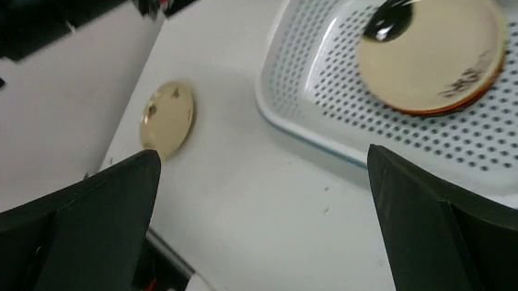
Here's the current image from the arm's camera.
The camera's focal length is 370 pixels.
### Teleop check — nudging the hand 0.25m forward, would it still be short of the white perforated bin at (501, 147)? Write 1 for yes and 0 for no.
0

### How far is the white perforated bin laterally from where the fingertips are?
0.233m to the right

